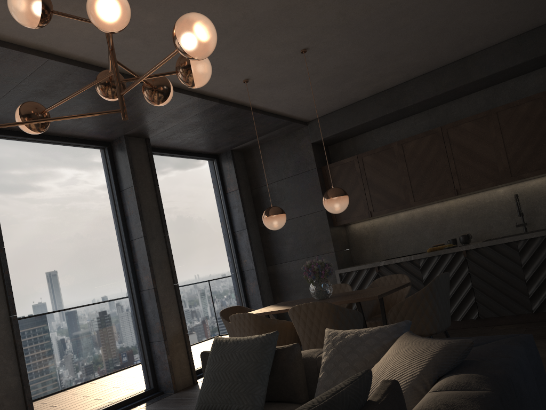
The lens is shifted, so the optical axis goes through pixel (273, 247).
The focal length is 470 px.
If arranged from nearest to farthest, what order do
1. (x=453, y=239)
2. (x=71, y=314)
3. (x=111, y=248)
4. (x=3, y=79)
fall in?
(x=3, y=79)
(x=71, y=314)
(x=111, y=248)
(x=453, y=239)

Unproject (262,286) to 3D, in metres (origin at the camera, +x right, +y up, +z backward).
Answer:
(-0.16, -0.57, -7.01)

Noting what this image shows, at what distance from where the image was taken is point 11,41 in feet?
10.7

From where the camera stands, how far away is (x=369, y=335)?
2.46 metres

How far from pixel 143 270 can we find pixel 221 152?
2.45 m

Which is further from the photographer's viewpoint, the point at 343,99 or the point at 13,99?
the point at 343,99

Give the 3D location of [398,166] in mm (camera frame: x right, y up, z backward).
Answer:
(1611, 1050, -6041)

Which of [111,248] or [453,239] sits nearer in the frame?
[111,248]

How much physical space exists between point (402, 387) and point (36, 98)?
12.7 ft

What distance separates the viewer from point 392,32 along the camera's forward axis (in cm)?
437

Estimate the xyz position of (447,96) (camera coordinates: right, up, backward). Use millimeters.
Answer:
(2123, 1837, -5724)

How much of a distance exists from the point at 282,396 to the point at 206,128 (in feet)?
13.0

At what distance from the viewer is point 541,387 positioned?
2.11 m

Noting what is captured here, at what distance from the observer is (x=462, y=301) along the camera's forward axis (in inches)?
216

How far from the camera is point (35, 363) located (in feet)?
14.5

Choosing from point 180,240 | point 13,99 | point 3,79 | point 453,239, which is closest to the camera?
point 3,79

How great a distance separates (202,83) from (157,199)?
336cm

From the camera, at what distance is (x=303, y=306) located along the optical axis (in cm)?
357

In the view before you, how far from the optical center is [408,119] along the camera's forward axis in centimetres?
627

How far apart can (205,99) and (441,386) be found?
157 inches

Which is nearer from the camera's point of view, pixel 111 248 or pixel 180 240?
pixel 111 248

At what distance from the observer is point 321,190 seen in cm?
656

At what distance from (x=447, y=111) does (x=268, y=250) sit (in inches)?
123
